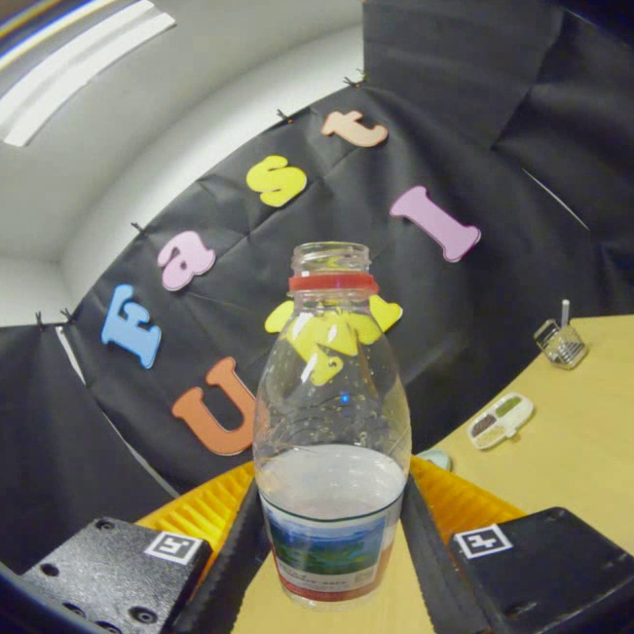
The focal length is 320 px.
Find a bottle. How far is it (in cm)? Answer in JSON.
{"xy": [332, 432], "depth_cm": 9.6}
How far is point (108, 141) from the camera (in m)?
1.144
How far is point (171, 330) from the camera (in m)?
1.062
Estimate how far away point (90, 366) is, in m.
1.099
